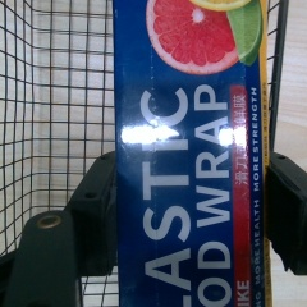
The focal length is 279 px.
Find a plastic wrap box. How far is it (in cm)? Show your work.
Pixel: (189, 154)
Edge pixels: (117, 153), (266, 153)
Size in the image = 266 - 117 = 149 px
True size ~ 3.9 cm
Distance from the camera = focal length * true size / size in the image = 279 * 3.9 / 149 = 7.3 cm
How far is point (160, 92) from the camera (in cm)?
7.2
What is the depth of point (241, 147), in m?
0.072
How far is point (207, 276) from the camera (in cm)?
7.1
